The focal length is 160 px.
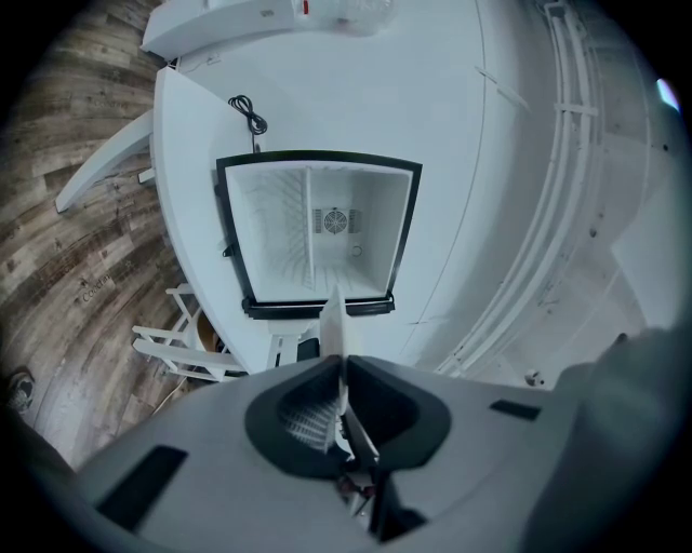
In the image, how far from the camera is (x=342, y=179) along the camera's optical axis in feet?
1.62

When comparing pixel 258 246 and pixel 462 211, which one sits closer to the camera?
pixel 258 246

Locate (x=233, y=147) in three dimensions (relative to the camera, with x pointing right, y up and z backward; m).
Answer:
(-0.308, 0.352, -0.325)

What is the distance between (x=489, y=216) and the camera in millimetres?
1101

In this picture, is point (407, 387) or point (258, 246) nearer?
point (407, 387)

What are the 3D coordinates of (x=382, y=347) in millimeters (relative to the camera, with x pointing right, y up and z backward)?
(473, -929, -1970)

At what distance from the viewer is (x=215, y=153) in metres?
0.26

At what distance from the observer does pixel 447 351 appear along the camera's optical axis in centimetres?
241.4

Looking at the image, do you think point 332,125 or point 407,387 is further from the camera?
point 332,125

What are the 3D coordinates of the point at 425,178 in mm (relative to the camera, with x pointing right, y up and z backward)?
(517, 625, -902)

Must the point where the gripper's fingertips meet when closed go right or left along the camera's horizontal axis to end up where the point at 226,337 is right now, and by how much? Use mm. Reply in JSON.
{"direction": "left", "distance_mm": 316}

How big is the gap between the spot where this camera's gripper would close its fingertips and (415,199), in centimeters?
38.7

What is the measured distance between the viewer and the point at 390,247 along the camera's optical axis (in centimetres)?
45.8

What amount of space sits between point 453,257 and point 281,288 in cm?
143.5

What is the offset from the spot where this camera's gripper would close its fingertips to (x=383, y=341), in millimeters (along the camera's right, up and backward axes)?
(457, -767, -1783)

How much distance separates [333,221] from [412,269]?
3.206 feet

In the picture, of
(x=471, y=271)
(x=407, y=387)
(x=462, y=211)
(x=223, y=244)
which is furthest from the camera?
(x=471, y=271)

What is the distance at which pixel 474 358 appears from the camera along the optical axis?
1578mm

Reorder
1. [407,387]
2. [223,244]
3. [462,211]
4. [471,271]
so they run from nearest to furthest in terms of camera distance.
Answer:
[407,387] → [223,244] → [462,211] → [471,271]

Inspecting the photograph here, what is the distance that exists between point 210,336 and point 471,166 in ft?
6.09

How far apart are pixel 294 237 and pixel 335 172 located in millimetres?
268

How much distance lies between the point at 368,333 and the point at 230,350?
5.016 feet

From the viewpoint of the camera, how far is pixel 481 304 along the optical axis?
174.2 centimetres

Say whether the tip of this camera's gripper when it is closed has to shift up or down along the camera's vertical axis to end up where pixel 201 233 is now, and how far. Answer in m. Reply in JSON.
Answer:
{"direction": "up", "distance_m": 0.138}

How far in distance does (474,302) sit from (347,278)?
200.2 centimetres

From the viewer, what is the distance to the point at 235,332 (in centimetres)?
39.1

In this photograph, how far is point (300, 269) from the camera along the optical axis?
0.60m
